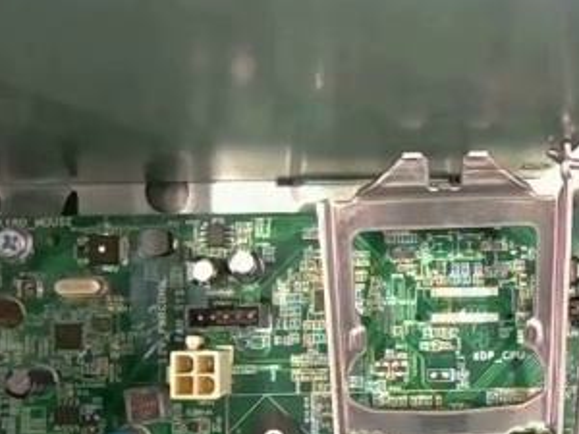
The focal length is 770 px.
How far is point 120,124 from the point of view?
0.134 m

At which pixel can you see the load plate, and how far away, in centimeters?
[346, 309], 16.2 centimeters

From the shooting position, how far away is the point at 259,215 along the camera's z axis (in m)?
0.173

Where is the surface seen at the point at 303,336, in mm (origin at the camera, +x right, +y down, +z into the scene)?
(3, 26, 168)

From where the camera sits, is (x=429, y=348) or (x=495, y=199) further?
(x=429, y=348)

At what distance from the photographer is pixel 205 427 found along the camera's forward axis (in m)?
0.168

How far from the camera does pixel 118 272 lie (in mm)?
175

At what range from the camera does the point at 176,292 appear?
0.173 metres

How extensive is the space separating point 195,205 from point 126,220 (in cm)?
1.6

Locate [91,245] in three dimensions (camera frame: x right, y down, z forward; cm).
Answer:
(-4.2, 0.7, 17.6)

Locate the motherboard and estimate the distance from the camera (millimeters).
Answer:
[89,406], 172 millimeters

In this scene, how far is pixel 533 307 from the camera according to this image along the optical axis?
0.161 m

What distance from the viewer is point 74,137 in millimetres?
143

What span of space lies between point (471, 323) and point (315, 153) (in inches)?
2.01

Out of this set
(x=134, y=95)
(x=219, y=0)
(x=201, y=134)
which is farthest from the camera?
(x=201, y=134)

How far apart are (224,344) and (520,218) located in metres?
0.070

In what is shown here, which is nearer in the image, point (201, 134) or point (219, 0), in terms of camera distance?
point (219, 0)

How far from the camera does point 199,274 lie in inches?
6.38
